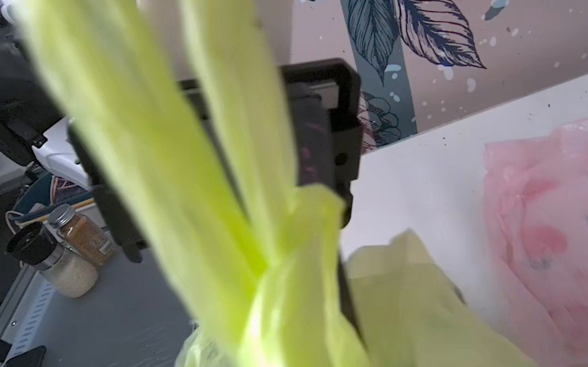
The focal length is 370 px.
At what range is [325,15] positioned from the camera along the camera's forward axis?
607mm

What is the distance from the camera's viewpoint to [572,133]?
0.481 meters

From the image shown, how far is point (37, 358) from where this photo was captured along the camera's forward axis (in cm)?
61.5

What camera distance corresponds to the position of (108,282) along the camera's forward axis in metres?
0.690

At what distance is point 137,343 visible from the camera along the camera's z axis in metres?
0.566

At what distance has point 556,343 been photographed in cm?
34.7

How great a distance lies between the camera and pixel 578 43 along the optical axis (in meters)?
0.638

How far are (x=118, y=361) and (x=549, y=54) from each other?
0.865 metres

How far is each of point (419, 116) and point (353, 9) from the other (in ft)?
0.763

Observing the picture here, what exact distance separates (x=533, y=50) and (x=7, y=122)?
774 mm

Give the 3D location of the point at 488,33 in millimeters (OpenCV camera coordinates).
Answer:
(339, -240, 628)

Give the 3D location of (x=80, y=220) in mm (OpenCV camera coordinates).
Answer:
(-371, 65, 693)

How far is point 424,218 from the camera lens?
1.723ft

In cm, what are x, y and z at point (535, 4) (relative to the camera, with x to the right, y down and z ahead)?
(40.6, -27.8, 60.1)

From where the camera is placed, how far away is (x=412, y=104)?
699 millimetres
